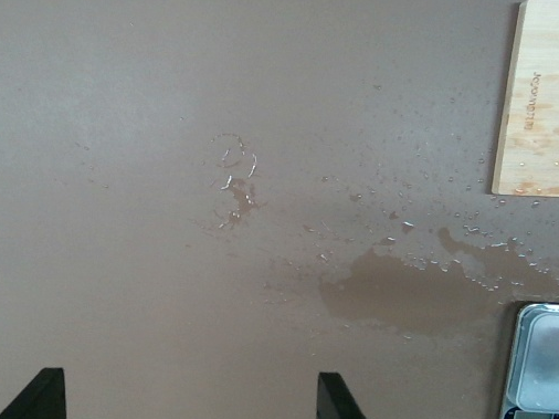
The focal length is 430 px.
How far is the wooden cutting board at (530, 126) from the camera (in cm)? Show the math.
Real size ≈ 23.8 cm
Opposite edges: (530, 0), (530, 195)
Apparent size = 195 - 0 = 195 px
Depth = focal length · real size / apparent size = 430 · 23.8 / 195 = 52.5 cm
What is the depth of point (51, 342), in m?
0.62
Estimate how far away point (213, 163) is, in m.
0.57
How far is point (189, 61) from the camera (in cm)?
55.0
